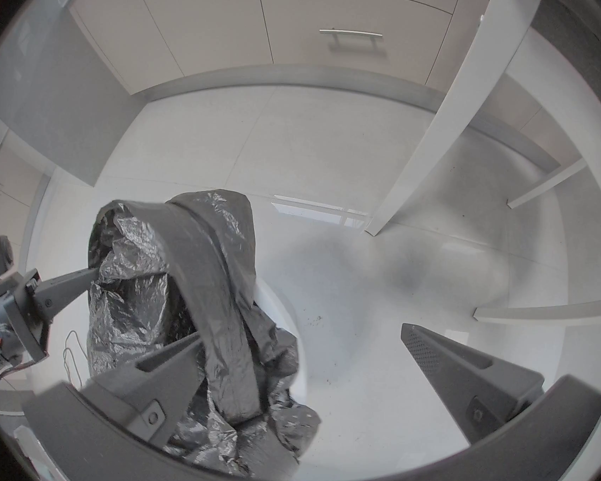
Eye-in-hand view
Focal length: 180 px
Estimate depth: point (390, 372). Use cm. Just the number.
29.9
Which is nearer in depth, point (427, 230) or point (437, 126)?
point (437, 126)
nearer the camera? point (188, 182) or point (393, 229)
point (393, 229)
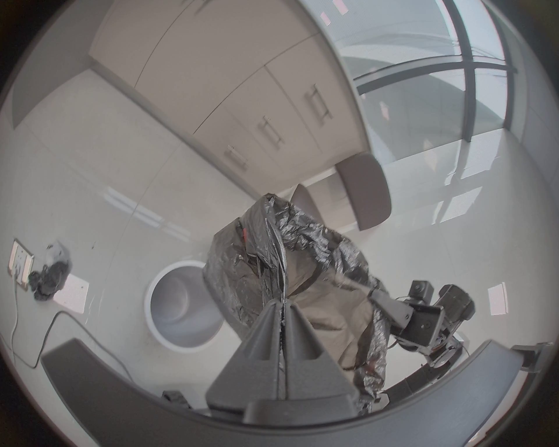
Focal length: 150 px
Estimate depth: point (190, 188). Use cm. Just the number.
65.4
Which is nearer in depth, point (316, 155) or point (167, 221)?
point (167, 221)
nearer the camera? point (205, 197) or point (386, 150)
point (205, 197)
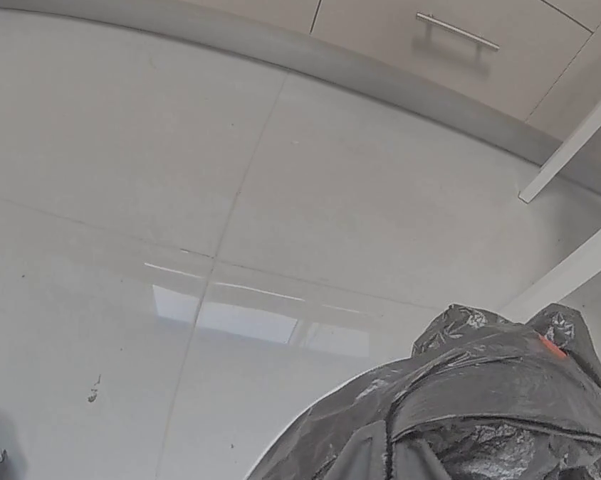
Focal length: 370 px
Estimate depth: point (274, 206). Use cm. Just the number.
51.4
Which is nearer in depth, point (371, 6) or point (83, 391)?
point (83, 391)
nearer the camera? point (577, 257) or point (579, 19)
point (577, 257)
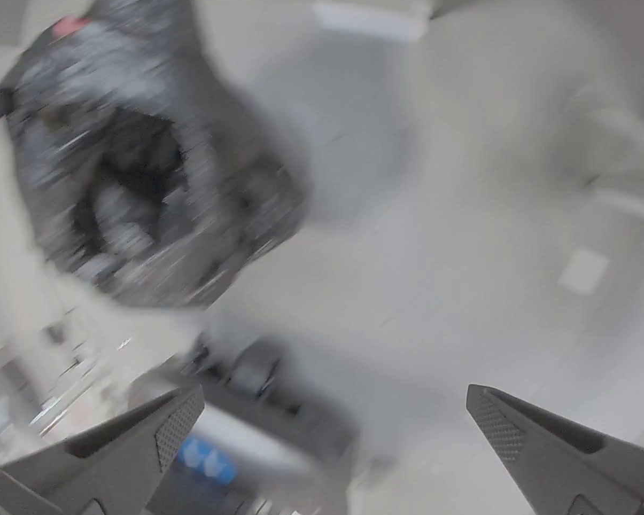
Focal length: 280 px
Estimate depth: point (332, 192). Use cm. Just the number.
39.3
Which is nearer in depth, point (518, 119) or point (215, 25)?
point (518, 119)
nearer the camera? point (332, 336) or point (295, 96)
point (295, 96)
